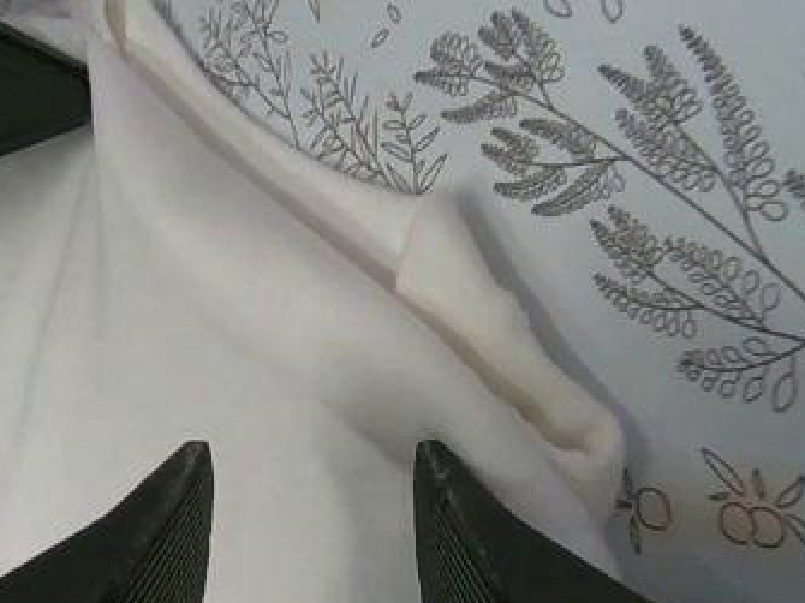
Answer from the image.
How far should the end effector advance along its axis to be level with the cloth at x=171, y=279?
around 6.6 centimeters

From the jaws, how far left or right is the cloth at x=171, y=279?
3.2 centimeters to the left

